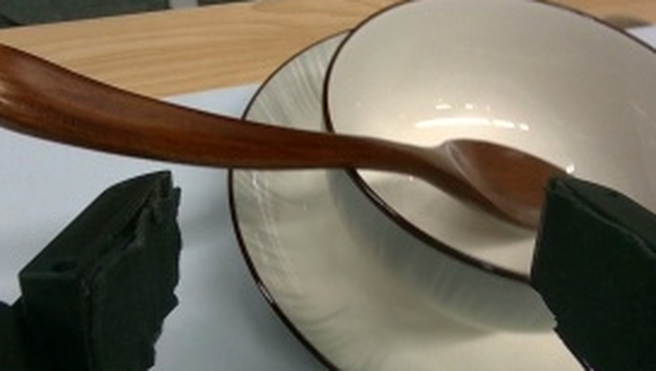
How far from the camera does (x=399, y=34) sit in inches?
6.81

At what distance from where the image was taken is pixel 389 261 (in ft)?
0.442

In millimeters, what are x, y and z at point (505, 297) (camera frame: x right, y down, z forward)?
(40, 26, 120)

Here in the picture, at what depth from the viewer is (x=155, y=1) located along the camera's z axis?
4.378 feet

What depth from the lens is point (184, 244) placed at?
19.0 cm

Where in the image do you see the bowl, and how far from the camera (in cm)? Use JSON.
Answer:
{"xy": [534, 107], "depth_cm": 18.9}

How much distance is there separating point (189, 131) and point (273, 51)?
0.686 feet

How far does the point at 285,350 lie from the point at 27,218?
4.27 inches

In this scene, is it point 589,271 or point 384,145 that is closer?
point 589,271

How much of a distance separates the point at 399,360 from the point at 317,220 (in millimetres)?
56

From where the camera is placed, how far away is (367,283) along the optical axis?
0.177 m

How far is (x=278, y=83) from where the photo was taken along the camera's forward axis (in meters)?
0.204

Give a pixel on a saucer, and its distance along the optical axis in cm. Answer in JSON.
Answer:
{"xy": [362, 324], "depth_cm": 16.8}

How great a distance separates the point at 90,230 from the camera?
7.3 cm

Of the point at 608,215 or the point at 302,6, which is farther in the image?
the point at 302,6

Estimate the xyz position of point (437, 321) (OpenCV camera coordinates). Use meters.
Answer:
(0.036, 0.044, 0.171)

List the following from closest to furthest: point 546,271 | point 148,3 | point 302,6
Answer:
point 546,271
point 302,6
point 148,3

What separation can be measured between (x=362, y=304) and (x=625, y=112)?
0.348 ft

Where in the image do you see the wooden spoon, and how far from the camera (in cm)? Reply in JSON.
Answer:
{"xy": [196, 131], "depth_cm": 10.0}

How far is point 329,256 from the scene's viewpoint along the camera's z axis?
0.182 meters
